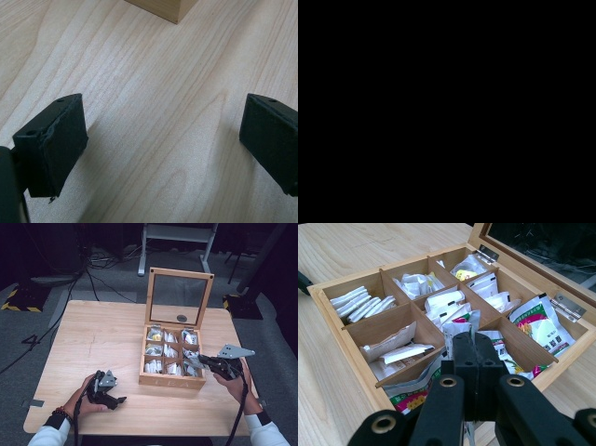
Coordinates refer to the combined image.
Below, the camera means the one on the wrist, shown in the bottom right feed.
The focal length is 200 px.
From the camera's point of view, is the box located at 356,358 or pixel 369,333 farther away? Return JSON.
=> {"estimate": "pixel 369,333"}
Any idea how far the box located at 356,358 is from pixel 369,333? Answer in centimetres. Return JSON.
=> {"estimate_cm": 4.5}
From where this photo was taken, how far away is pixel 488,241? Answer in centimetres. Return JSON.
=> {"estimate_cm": 29.7}
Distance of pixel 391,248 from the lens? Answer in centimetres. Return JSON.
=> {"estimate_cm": 43.1}
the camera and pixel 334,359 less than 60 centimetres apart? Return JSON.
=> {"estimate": true}
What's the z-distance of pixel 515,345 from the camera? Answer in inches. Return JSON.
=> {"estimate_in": 8.4}
